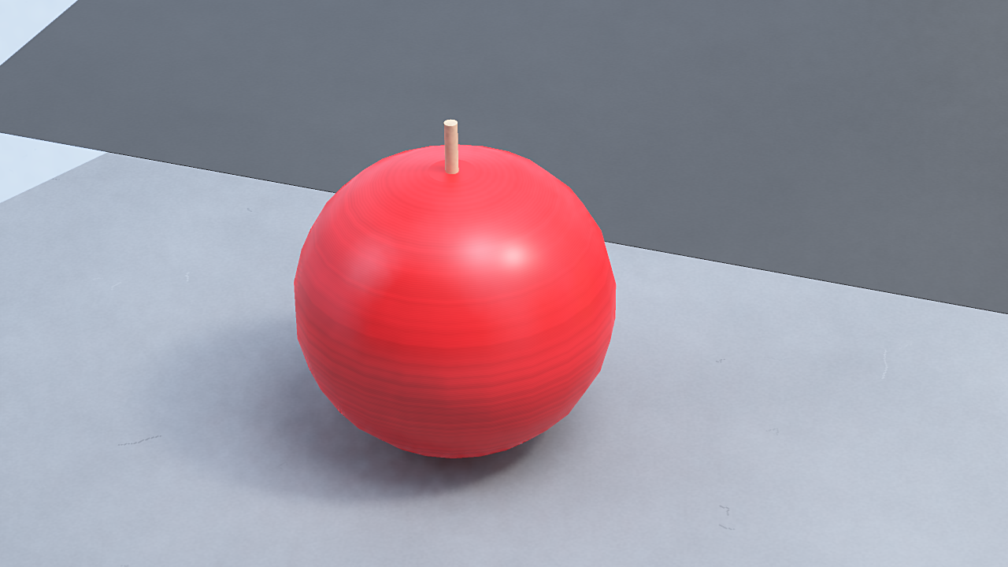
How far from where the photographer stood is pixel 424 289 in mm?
431

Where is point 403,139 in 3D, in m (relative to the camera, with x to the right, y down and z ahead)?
(-0.024, -0.034, 0.574)

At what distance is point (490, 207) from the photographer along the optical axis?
0.44 meters

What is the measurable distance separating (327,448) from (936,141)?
0.18 m

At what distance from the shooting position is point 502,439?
448 mm

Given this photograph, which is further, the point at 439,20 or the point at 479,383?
the point at 439,20

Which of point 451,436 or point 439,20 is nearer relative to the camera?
point 451,436

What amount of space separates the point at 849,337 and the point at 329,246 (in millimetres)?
120

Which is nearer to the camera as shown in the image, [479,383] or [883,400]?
[479,383]

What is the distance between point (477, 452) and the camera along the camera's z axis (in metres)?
0.45

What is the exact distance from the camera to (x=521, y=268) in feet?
1.43

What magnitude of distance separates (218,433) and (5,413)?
4.4cm

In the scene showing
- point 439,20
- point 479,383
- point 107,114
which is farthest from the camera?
point 439,20

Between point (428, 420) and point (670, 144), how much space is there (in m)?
0.15

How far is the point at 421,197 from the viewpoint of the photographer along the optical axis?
44.0cm

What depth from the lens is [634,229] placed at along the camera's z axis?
21.18 inches

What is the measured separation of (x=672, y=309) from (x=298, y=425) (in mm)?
87

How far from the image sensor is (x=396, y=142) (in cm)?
57.3

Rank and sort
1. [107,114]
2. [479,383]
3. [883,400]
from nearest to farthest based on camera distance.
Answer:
[479,383] → [883,400] → [107,114]

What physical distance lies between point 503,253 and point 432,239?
0.01 metres

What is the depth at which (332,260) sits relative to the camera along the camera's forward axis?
0.44 meters

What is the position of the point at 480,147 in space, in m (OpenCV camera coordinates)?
(-0.004, -0.026, 0.459)

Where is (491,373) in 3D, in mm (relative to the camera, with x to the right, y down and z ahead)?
(-2, 16, 434)
